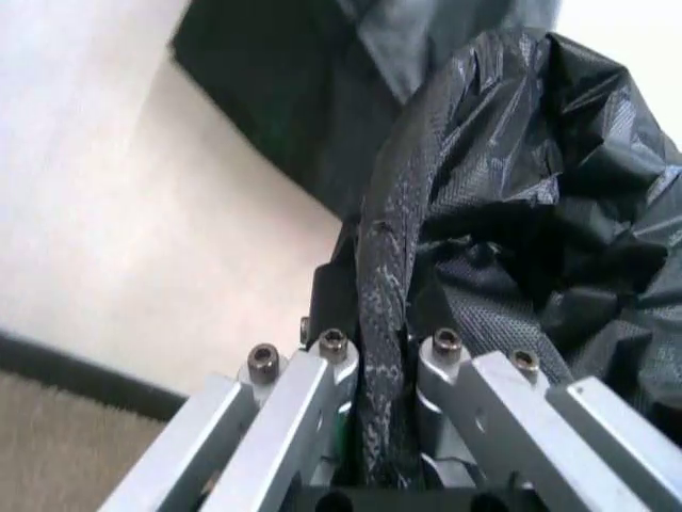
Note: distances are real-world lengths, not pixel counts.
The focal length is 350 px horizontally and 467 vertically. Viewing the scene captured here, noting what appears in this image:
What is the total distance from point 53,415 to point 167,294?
0.20m

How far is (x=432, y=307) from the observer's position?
10.3 cm

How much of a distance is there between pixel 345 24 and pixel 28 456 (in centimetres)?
51.4

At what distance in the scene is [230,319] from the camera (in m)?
0.49

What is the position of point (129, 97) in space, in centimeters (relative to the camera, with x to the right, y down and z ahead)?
(-19.6, -11.2, 31.7)

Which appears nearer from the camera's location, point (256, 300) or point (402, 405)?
point (402, 405)

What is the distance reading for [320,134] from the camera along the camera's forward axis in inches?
13.14

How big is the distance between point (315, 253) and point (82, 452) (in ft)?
1.21

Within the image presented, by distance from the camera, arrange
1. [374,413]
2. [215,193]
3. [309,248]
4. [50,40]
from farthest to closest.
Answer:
[309,248] > [215,193] > [50,40] > [374,413]

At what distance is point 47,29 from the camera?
0.906 feet

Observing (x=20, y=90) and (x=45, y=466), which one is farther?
(x=45, y=466)

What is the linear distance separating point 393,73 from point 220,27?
0.505ft

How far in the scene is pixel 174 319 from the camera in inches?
18.40

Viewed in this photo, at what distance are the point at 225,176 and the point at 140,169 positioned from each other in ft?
0.28

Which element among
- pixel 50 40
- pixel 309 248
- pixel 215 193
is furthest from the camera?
pixel 309 248

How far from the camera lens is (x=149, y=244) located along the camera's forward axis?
40.1 centimetres

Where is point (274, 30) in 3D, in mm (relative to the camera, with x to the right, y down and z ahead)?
(-55, -141, 282)

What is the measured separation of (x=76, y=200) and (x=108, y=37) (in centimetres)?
13.7

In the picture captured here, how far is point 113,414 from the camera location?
508 millimetres

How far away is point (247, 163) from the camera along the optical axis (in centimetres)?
38.1

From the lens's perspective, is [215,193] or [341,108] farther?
[215,193]

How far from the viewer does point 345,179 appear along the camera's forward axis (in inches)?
14.48

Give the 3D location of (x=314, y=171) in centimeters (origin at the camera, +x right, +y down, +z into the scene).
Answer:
(-2.6, -6.7, 35.1)
